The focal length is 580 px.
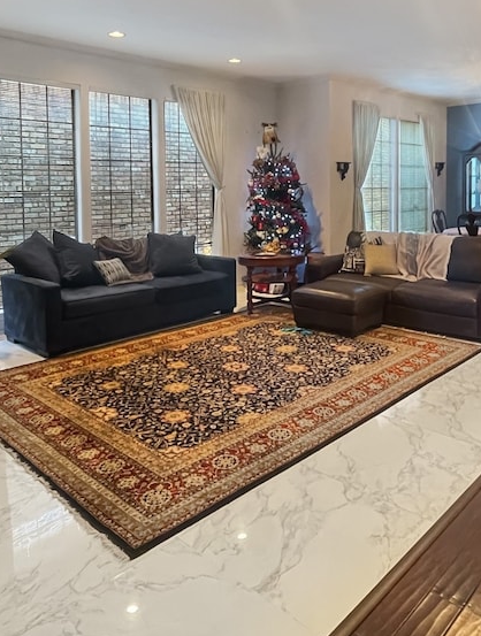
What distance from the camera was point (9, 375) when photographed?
447 cm

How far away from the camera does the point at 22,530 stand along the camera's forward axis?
251 centimetres

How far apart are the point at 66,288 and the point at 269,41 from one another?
3143mm

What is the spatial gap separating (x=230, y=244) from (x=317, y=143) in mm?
1819

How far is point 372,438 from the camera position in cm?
320

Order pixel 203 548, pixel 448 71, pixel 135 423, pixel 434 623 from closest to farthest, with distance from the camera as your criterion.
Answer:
pixel 434 623
pixel 203 548
pixel 135 423
pixel 448 71

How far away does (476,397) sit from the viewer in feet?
12.2

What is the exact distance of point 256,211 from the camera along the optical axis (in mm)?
7365

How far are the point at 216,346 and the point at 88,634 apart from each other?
3.21 metres

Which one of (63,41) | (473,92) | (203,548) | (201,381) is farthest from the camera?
(473,92)

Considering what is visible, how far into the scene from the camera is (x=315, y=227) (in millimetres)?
7858

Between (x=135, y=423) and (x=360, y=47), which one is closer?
(x=135, y=423)

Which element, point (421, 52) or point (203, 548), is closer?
point (203, 548)

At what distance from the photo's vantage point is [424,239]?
5.98 metres

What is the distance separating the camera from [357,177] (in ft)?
26.7

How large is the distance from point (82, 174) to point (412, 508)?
16.5 ft

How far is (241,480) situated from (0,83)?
15.4 ft

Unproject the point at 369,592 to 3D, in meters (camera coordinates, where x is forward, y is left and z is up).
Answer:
(2.04, -0.46, -0.97)

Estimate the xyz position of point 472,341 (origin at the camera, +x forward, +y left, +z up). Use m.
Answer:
(5.02, -2.08, -0.20)

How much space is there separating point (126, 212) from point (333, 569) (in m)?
5.31

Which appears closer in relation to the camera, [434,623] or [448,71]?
[434,623]

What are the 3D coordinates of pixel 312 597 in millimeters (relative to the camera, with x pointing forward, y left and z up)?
(2035, -255, -975)

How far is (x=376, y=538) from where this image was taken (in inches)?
92.0
